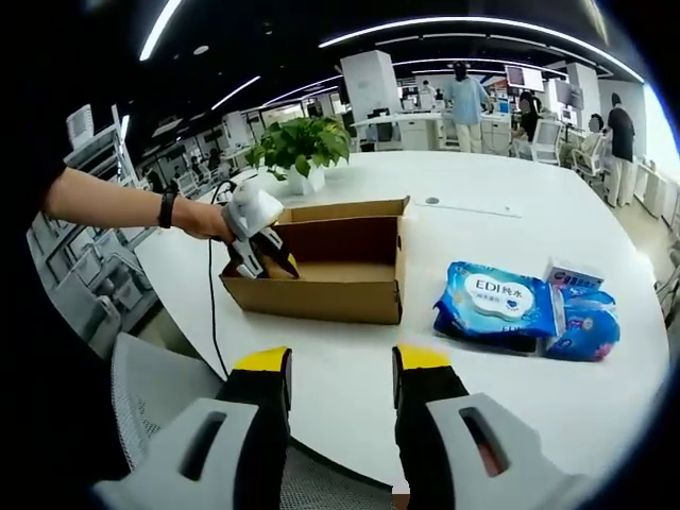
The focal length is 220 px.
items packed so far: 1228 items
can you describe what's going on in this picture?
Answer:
a gripper faces a table in a busy office, with an open cardboard box, a leafy plant and some packaged goods on it, while someone's arm reaches over the box with another handheld gripper.
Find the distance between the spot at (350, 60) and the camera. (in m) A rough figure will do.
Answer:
3.94 m or so.
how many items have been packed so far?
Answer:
1228 items have been packed so far.
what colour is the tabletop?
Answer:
white
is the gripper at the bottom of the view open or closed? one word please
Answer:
open
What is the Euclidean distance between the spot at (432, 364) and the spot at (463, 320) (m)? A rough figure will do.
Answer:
Just about 0.20 m.
